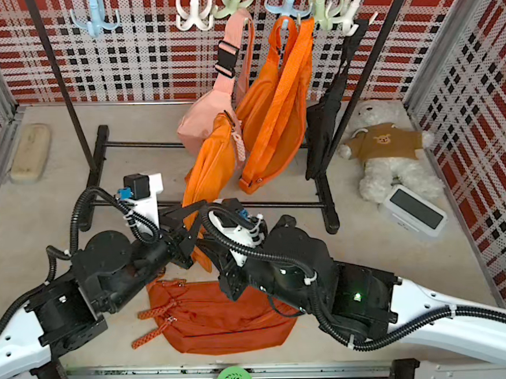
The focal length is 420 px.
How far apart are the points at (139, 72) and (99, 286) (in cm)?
80.1
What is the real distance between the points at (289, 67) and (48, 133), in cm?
69.0
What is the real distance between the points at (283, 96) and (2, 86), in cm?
80.8
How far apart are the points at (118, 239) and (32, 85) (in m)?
0.851
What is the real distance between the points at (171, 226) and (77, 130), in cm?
45.3
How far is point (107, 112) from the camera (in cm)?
129.2
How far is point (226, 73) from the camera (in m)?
0.778
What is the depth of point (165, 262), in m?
0.593
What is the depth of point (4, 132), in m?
1.239
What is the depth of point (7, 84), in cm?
121.6
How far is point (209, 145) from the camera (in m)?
0.674
